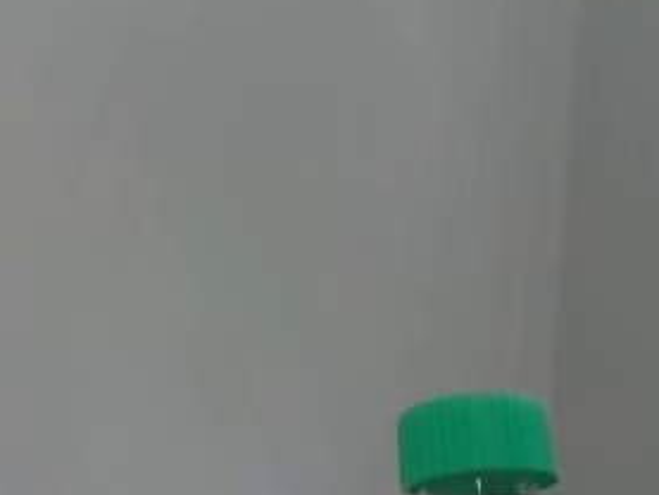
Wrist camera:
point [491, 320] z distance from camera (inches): 39
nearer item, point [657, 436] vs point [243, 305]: point [243, 305]
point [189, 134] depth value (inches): 25
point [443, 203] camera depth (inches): 35
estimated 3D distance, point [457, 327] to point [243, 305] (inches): 11
